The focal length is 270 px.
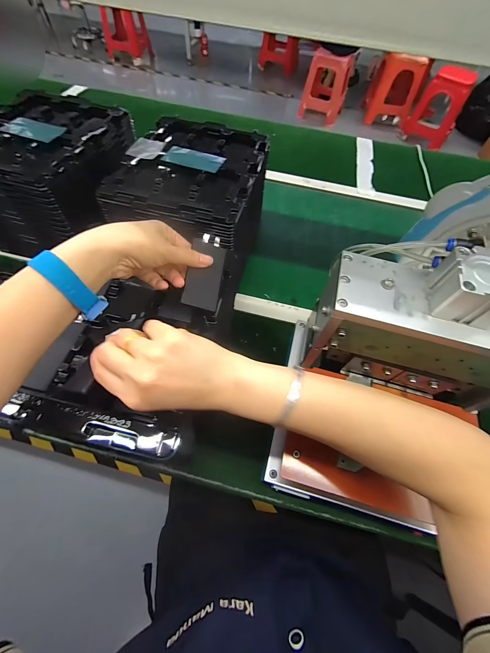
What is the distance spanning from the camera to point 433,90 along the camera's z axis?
6.589ft

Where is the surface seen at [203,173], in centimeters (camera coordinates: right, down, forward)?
(-6.7, -25.0, 44.5)

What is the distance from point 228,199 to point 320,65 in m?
2.48

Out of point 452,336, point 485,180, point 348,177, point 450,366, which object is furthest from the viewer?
point 348,177

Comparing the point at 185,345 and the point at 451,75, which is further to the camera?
the point at 451,75

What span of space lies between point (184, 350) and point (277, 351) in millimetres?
305

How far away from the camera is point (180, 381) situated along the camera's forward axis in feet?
0.69

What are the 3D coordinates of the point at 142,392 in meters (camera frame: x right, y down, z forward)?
(-0.075, 0.048, 0.199)

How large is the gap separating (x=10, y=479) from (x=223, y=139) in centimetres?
76.6

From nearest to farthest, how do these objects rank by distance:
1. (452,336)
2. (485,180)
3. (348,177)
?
(452,336) < (485,180) < (348,177)

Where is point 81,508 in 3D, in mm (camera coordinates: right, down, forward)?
(-392, 435, 652)

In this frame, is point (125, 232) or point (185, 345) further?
point (125, 232)

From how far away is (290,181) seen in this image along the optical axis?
0.75 meters

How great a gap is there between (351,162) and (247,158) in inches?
19.62

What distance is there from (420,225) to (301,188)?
1.181 feet

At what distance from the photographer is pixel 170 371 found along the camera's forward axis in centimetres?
20.7

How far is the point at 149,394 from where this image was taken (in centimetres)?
20.2

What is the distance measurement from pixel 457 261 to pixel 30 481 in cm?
80.7

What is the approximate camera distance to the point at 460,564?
0.20 m

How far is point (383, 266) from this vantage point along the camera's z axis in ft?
0.93

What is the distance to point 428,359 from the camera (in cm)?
28.9

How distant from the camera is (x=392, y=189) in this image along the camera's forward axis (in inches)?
32.27

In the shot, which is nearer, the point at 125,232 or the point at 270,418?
the point at 270,418
